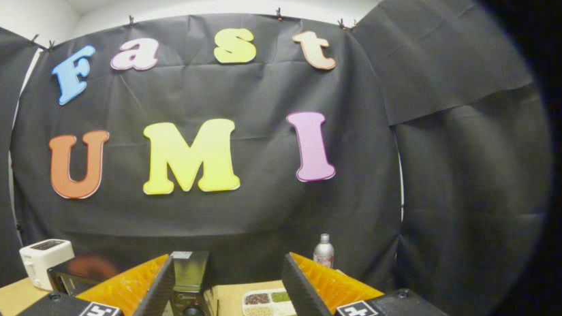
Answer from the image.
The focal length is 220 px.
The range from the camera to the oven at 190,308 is 27 cm.
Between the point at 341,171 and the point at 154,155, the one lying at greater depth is the point at 341,171.
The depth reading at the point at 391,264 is 87 cm.
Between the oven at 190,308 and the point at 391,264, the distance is 99 cm.
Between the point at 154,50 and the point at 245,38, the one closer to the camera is the point at 154,50.
